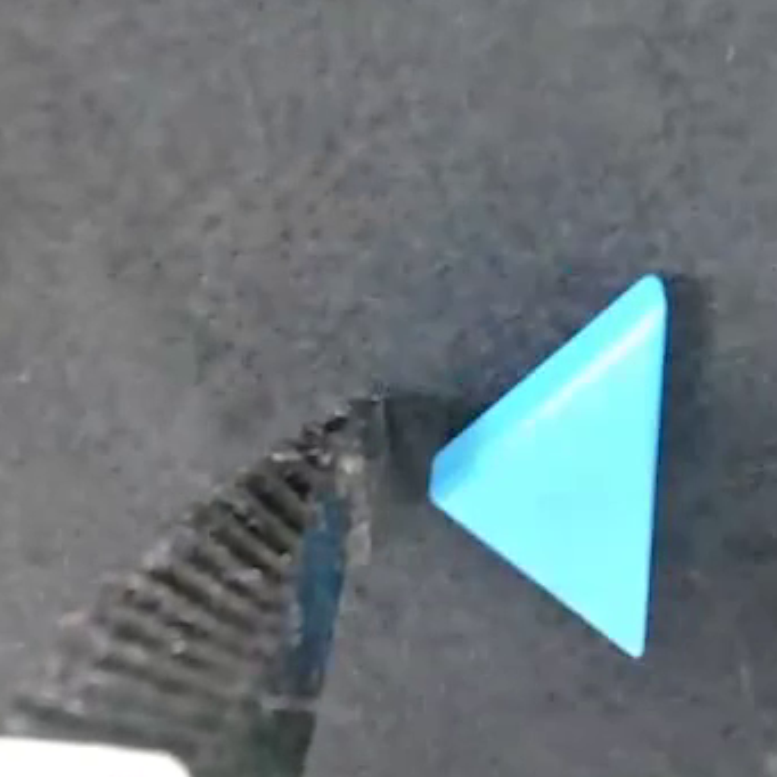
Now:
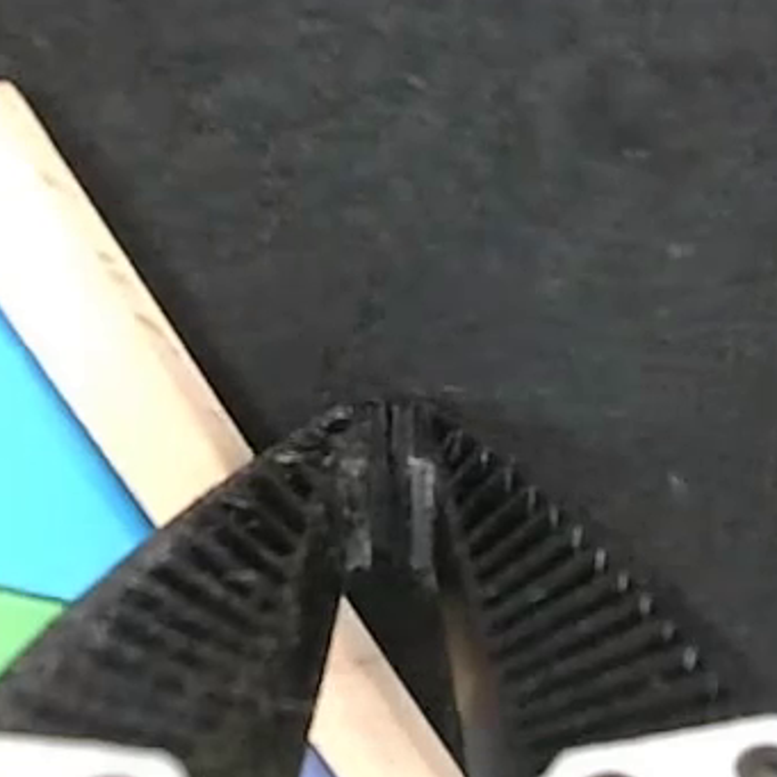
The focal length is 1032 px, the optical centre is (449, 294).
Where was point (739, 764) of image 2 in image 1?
on the gripper
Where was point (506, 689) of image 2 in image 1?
on the gripper
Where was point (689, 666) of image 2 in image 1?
on the gripper
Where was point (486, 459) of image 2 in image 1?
on the gripper
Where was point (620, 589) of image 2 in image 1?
on the gripper
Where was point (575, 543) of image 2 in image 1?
on the gripper
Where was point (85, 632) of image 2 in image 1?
on the gripper
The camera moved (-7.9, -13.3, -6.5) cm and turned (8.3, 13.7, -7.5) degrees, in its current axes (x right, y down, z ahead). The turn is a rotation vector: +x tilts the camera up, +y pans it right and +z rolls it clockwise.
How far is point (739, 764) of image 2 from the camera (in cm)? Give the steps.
Same point in image 1: it moves with the camera, so can't triangulate
Estimated depth ≈ 7.7 cm
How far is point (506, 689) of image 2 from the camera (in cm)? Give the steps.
Same point in image 1: it moves with the camera, so can't triangulate
Estimated depth ≈ 8.8 cm
